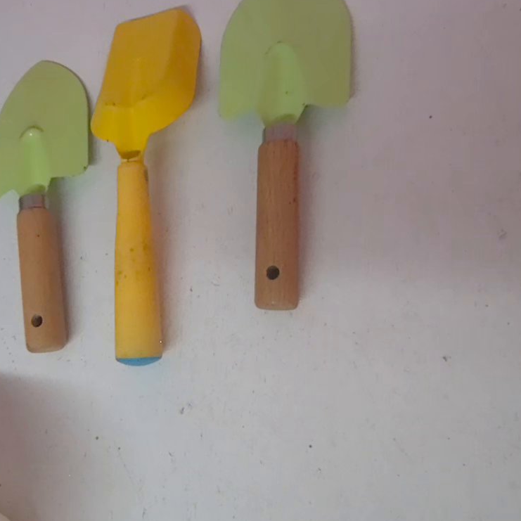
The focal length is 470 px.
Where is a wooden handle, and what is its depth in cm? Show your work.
Position in the image: (36, 227)
Edges: (35, 205), (47, 351)
Apparent size = sqrt((47 - 35)**2 + (351 - 205)**2) = 146 px
Actual size ~ 8.1 cm
Distance = focal length * actual size / apparent size = 470 * 8.1 / 146 = 26.1 cm
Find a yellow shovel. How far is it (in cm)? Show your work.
Position in the image: (149, 86)
Edges: (115, 328), (154, 14)
Apparent size = sqrt((154 - 115)**2 + (328 - 14)**2) = 316 px
Actual size ~ 18.3 cm
Distance = focal length * actual size / apparent size = 470 * 18.3 / 316 = 27.2 cm
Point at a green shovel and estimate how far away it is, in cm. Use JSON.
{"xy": [290, 28], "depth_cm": 26.0}
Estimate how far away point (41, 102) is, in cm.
30.9
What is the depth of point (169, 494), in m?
0.251
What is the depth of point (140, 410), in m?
0.264
